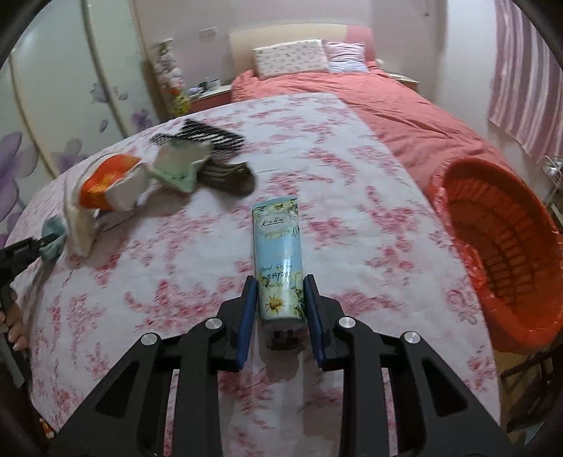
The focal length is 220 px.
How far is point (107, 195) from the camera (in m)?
0.145
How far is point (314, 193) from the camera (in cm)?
18.1
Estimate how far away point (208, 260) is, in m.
0.144
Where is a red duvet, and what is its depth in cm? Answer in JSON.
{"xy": [419, 132], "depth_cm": 76.0}
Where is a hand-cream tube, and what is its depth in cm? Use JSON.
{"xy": [274, 218], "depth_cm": 13.0}
